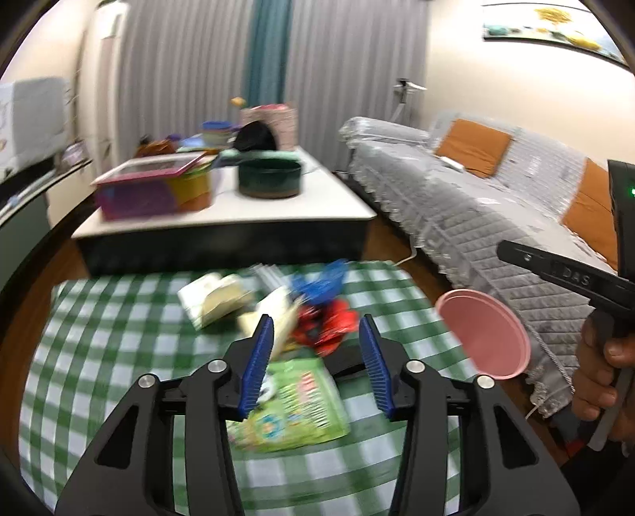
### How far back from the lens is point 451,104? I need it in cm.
157.5 cm

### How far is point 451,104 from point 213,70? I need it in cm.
206.4 cm

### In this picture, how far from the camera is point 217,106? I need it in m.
1.666 m

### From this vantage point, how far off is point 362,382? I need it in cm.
27.0 cm

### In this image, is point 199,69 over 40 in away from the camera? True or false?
true

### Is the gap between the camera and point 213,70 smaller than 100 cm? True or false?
false

